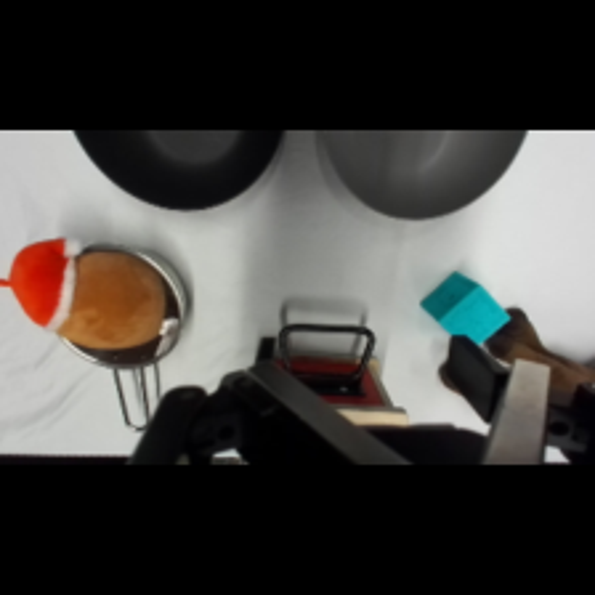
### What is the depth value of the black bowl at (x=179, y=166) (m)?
0.320 meters

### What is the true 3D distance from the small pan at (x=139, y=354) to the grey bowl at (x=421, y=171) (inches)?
14.0 inches

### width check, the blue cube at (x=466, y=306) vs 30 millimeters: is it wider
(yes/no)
yes

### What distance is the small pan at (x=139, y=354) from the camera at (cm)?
34.6 centimeters

